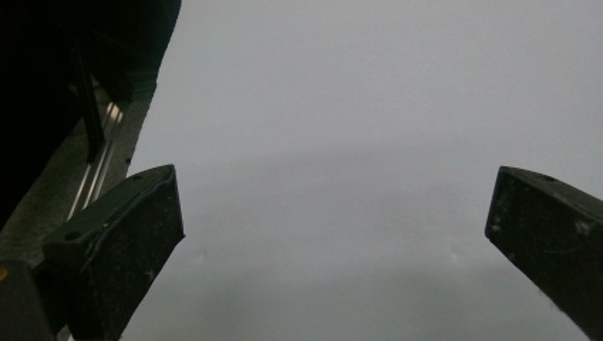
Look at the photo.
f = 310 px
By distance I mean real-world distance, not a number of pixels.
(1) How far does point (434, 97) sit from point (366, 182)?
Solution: Measured point to point, point (366, 182) and point (434, 97) are 7.1 centimetres apart.
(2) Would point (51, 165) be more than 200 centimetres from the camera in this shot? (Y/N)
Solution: N
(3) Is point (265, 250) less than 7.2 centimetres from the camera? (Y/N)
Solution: N
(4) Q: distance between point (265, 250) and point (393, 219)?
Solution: The actual distance between point (265, 250) and point (393, 219) is close to 5.8 centimetres.
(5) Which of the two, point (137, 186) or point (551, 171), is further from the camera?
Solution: Seen from the camera, of point (137, 186) and point (551, 171) the further one is point (551, 171).
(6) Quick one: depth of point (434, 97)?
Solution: The z-distance from the camera to point (434, 97) is 17.6 centimetres.
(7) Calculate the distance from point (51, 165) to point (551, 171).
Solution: Straight-line distance, point (51, 165) to point (551, 171): 120.3 centimetres.
